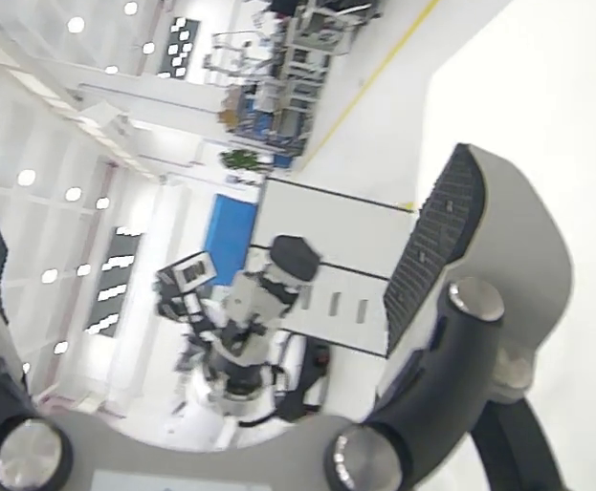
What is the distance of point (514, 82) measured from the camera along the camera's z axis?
1.780ft

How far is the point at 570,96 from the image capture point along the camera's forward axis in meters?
0.45

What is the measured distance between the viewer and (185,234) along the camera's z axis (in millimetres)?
6657

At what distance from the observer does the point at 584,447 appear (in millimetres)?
400

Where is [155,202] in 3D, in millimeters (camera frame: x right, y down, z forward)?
(-1994, -596, 6624)

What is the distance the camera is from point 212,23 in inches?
255.94

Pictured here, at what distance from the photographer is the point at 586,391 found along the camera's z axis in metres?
0.40

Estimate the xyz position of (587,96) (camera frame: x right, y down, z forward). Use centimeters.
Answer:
(24.6, -12.9, 42.8)

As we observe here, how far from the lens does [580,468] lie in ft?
1.32

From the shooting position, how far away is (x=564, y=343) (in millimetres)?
433

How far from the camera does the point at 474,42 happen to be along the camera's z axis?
645 millimetres
